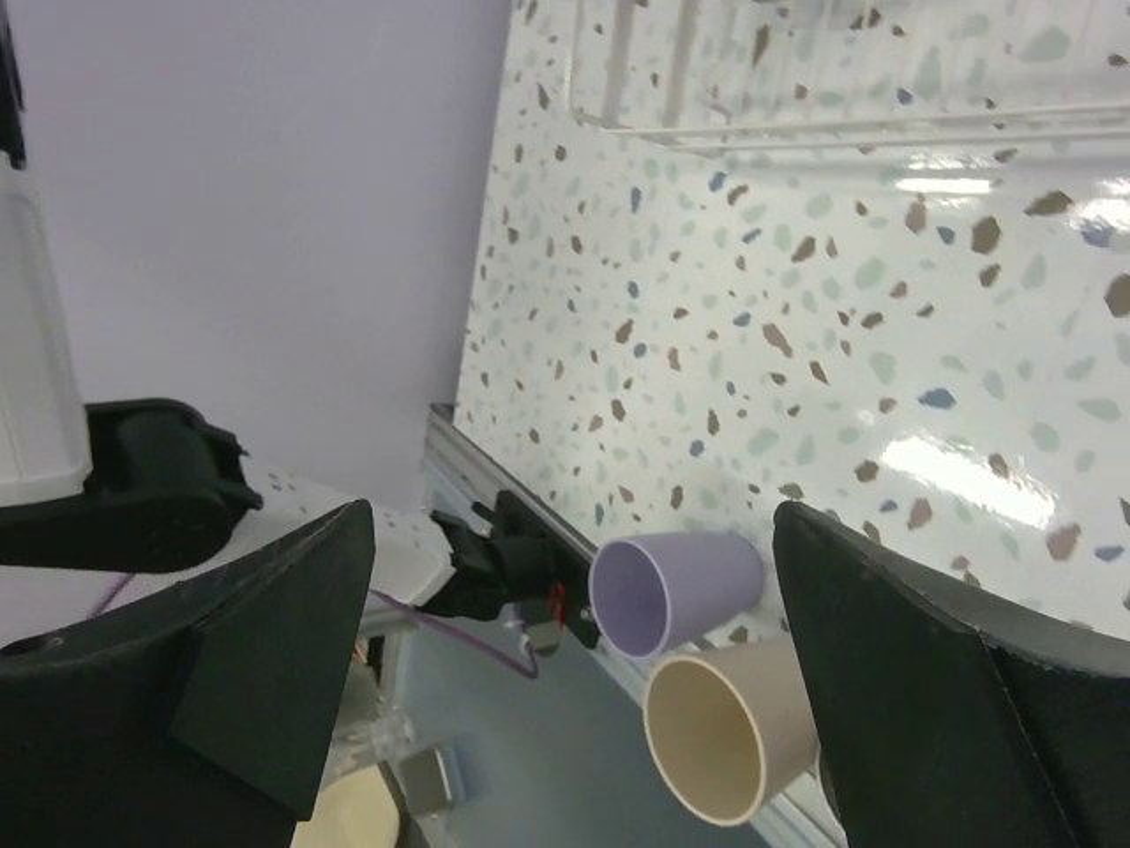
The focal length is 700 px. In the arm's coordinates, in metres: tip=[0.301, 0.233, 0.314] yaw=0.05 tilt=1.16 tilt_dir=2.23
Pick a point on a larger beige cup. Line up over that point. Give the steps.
Larger beige cup: pixel (760, 719)
Going straight down, the gripper lands at: (1079, 461)
Error right in the picture ≈ -0.096 m
Error up in the picture ≈ -0.127 m
Picture right, in the arm's axes = (cos(yaw), sin(yaw)) = (cos(0.05), sin(0.05)) = (0.999, 0.050)
Picture up, in the arm's axes = (-sin(yaw), cos(yaw)) = (-0.050, 0.999)
Move = error right × picture right + error up × picture up = -0.096 × (0.999, 0.050) + (-0.127) × (-0.050, 0.999) = (-0.090, -0.132) m
Goal = tip + move = (0.301, 0.233) + (-0.090, -0.132) = (0.211, 0.101) m
Length of the move = √((-0.090)² + (-0.132)²) = 0.160 m
Lined up before moving (within 0.02 m)? 0.160 ≥ 0.02, so no
